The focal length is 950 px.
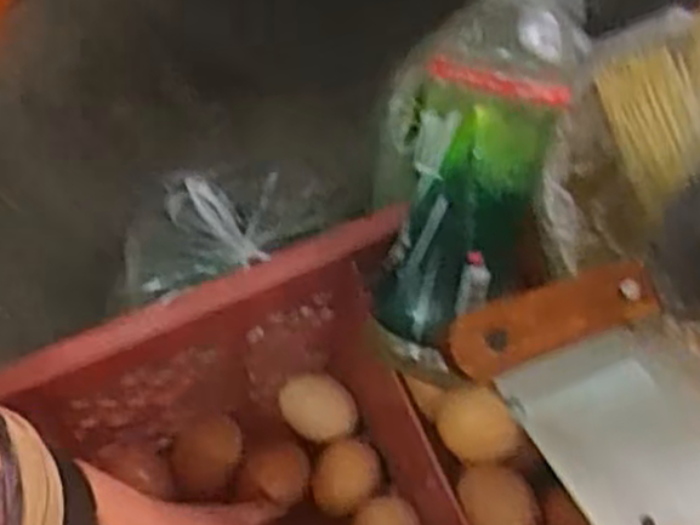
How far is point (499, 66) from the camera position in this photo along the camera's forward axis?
447mm

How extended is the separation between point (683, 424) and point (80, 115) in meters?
1.205

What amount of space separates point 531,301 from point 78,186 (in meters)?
1.170

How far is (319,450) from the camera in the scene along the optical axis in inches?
23.82

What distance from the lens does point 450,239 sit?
47.5 cm

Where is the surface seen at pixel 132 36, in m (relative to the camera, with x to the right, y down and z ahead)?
(-0.364, -0.378, 1.556)

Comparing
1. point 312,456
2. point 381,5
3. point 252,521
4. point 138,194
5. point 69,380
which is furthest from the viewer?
point 381,5

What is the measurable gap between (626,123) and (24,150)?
46.04 inches

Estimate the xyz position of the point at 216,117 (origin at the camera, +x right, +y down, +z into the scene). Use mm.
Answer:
(-215, -234, 1506)

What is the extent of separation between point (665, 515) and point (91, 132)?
1.206 m

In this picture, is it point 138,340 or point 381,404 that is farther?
point 381,404

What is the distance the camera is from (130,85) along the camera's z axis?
4.998ft

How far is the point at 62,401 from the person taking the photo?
48.3 centimetres

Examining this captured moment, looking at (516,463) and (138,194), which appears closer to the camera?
(516,463)

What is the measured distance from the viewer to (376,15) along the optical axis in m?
1.778

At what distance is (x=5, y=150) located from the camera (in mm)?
1449

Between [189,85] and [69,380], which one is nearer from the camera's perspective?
[69,380]

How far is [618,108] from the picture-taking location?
487mm

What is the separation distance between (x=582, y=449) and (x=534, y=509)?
0.142 ft

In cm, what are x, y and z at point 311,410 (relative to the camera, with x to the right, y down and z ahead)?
(-2.5, 9.4, 61.1)

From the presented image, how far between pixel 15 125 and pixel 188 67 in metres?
0.293

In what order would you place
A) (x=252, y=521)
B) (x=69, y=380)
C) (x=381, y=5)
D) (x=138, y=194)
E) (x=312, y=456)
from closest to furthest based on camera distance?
(x=69, y=380)
(x=252, y=521)
(x=312, y=456)
(x=138, y=194)
(x=381, y=5)

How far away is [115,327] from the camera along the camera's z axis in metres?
0.469
